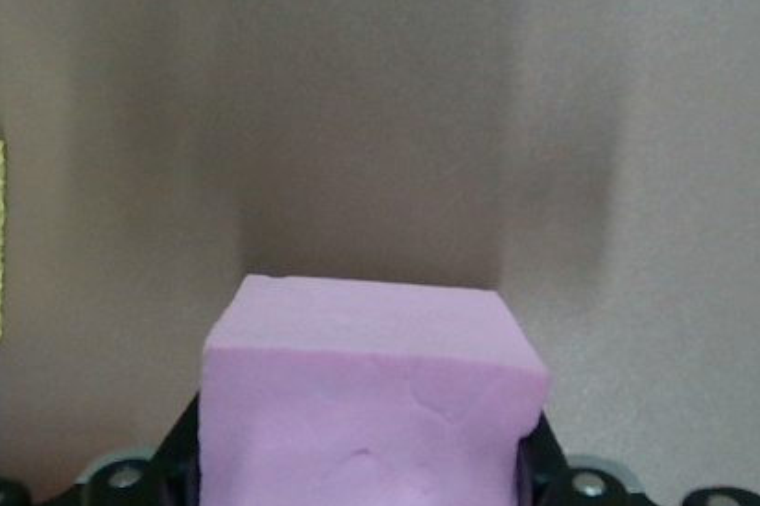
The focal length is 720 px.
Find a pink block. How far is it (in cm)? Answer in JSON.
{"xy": [369, 407], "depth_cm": 12.2}
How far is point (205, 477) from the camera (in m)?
0.129
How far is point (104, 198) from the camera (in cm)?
19.8
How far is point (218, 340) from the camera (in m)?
0.121
